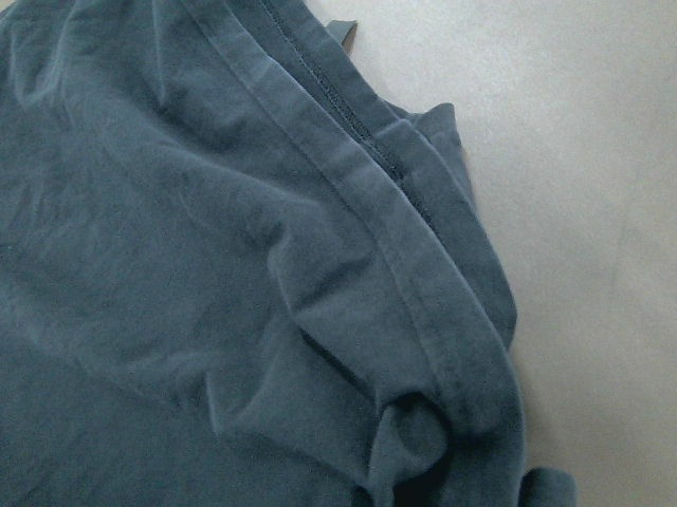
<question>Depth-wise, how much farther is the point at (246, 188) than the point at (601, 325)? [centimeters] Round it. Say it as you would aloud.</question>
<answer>five centimetres</answer>
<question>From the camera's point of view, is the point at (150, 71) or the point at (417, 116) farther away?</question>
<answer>the point at (150, 71)</answer>
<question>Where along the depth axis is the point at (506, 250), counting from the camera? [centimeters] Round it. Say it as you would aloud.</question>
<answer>twenty-one centimetres</answer>
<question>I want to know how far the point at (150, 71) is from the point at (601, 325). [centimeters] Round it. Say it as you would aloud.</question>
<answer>twenty-nine centimetres</answer>
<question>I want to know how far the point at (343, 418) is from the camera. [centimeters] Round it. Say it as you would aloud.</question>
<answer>twenty centimetres</answer>
